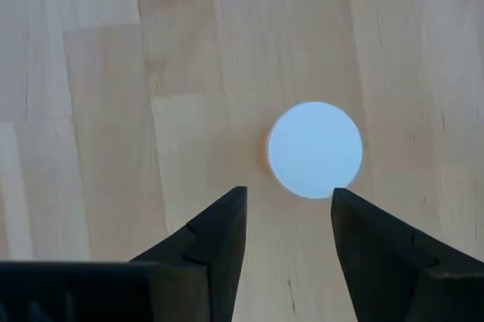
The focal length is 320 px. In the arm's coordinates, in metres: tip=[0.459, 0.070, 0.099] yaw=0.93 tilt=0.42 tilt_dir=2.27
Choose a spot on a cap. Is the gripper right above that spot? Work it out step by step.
Cap: pixel (315, 151)
Going straight down, the gripper lands at: (262, 185)
Error right in the picture: about 0.017 m
Error up in the picture: about 0.019 m
Picture right, in the arm's axes = (cos(yaw), sin(yaw)) = (cos(0.93), sin(0.93)) = (0.598, 0.802)
Picture up, in the arm's axes = (-sin(yaw), cos(yaw)) = (-0.802, 0.598)
Move = error right * picture right + error up * picture up = 0.017 * (0.598, 0.802) + 0.019 * (-0.802, 0.598) = (-0.005, 0.025) m
New position = tip + move = (0.459, 0.070) + (-0.005, 0.025) = (0.454, 0.095) m
Distance to move = sqrt((-0.005)^2 + 0.025^2) = 0.025 m
Lined up (within 0.02 m)? 0.025 >= 0.02, so no
